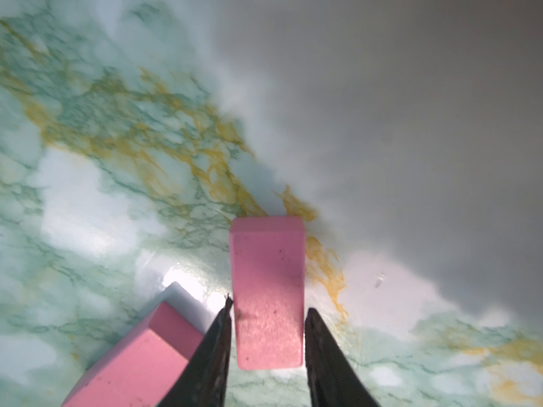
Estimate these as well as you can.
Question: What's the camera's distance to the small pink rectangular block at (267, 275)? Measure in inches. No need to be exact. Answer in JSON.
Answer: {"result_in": 3}

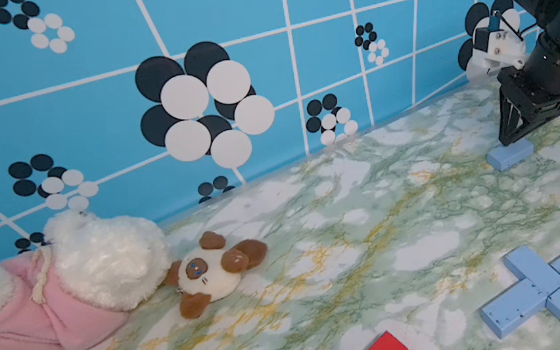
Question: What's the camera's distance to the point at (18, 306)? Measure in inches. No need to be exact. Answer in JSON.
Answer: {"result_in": 17}

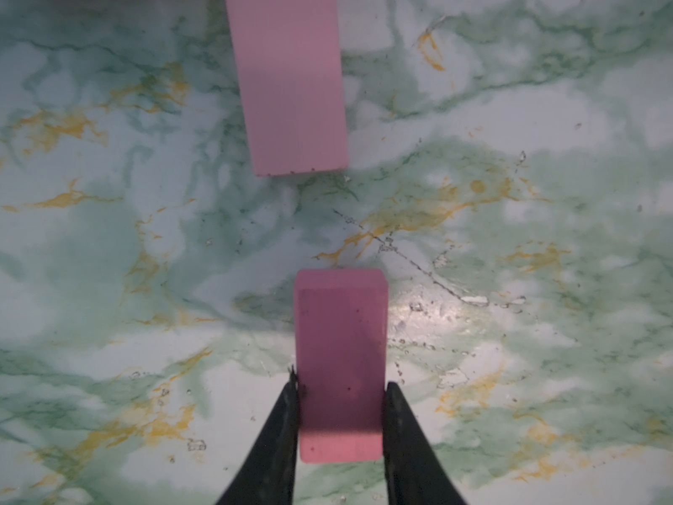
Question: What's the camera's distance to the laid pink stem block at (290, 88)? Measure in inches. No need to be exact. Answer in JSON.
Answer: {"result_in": 3}

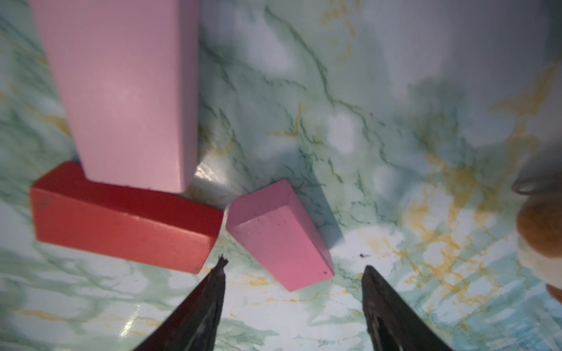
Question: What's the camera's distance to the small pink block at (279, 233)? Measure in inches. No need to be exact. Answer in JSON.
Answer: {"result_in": 3}

